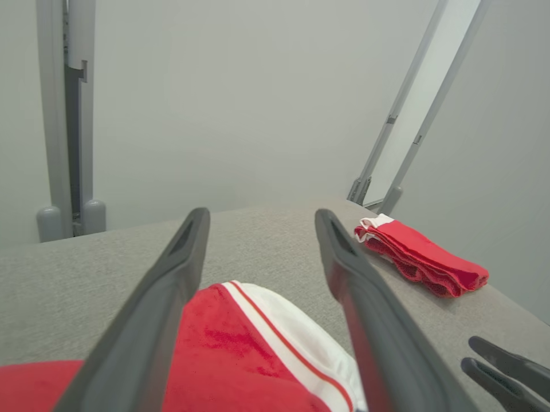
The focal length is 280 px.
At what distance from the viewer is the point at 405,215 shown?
1.14 m

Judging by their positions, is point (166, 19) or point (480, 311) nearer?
point (480, 311)

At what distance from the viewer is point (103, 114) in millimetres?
488

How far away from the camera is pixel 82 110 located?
18.28 inches

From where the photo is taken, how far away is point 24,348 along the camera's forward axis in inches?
7.22

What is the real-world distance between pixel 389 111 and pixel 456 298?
845mm

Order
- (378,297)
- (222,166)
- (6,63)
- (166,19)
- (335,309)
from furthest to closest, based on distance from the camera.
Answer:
(222,166) → (166,19) → (6,63) → (335,309) → (378,297)

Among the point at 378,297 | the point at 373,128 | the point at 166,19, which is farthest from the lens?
the point at 373,128

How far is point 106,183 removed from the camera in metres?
0.56

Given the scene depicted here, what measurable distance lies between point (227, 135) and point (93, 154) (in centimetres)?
28.7

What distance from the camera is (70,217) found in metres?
0.54

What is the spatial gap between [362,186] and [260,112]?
675 mm

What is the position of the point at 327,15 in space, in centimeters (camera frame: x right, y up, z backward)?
(12.8, 46.4, -66.3)

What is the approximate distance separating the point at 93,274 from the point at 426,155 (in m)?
1.06

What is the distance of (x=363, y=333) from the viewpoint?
0.07 meters

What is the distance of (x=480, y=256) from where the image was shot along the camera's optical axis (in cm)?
93.7

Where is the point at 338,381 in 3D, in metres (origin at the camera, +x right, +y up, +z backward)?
(0.043, -0.120, -0.193)

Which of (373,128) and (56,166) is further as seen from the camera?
(373,128)

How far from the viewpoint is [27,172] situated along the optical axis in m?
0.46

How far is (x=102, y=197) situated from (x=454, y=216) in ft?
3.47

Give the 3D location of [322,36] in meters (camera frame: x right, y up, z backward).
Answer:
(0.118, 0.425, -0.686)

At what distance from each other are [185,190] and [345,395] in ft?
1.93
